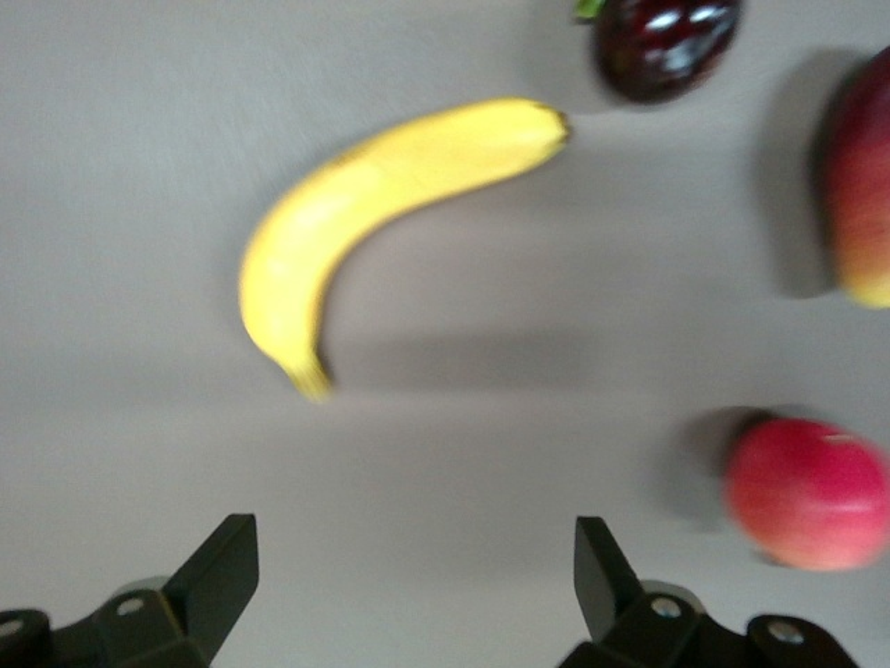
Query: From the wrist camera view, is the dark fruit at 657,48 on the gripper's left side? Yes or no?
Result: No
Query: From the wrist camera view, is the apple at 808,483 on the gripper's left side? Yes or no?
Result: No
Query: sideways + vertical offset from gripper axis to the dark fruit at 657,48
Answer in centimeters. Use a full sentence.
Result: Aligning the claw with the dark fruit at 657,48 in the gripper's own frame takes 9.4 cm right and 17.5 cm up.
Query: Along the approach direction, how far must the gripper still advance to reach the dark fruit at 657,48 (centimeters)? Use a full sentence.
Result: The along-axis distance from the fingertips to the dark fruit at 657,48 works out to 6.6 cm.
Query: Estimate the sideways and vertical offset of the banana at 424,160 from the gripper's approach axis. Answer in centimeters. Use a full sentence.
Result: To line the gripper up with the banana at 424,160 in its own frame, it should move 0.1 cm left and 13.4 cm up.
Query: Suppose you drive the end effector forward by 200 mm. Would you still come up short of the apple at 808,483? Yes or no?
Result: No
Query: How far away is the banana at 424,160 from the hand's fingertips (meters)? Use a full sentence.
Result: Distance from the claw tips to the banana at 424,160 is estimated at 0.157 m.
